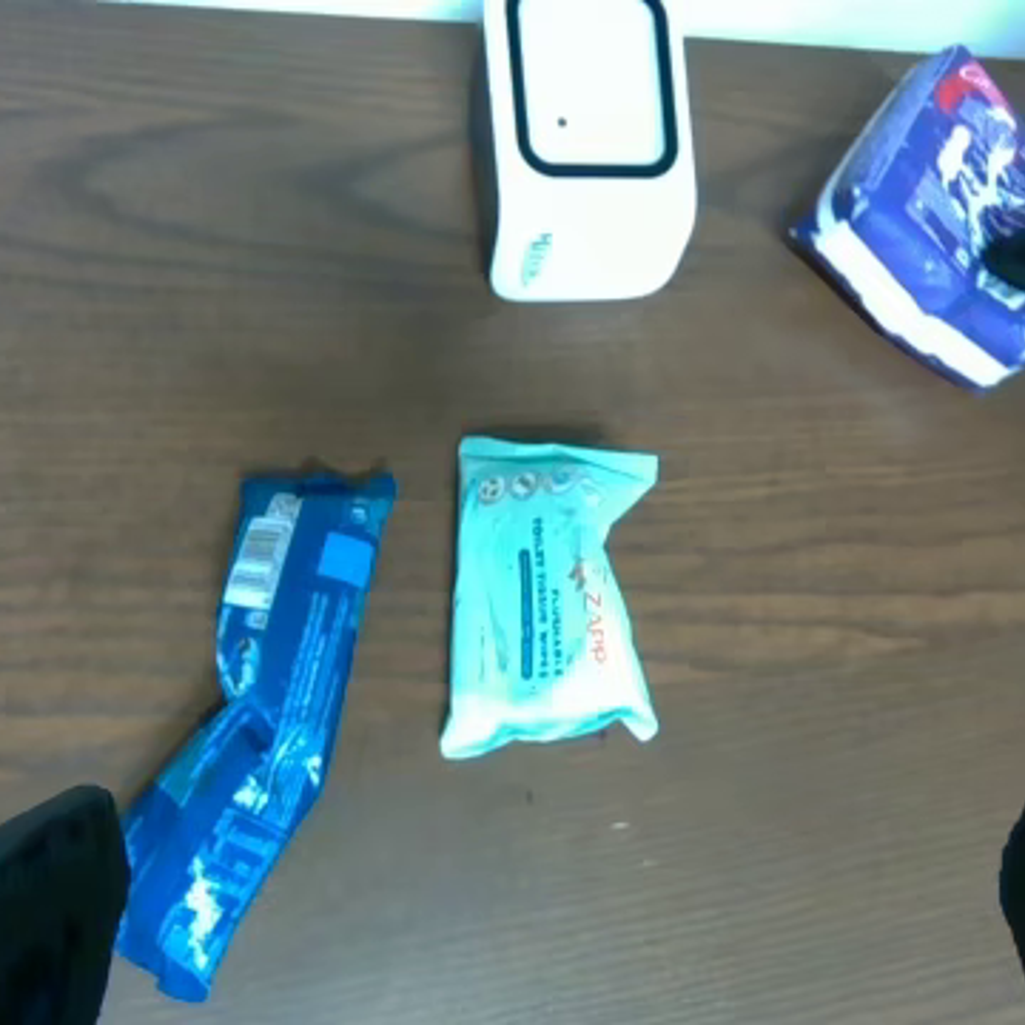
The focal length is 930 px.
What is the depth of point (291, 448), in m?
0.386
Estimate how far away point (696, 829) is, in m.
0.375
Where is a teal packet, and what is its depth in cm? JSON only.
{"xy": [548, 681], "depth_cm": 34.2}
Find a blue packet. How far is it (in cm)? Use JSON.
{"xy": [946, 180], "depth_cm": 44.4}
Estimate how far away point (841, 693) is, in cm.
40.9
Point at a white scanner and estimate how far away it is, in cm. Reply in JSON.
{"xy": [593, 180], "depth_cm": 38.5}
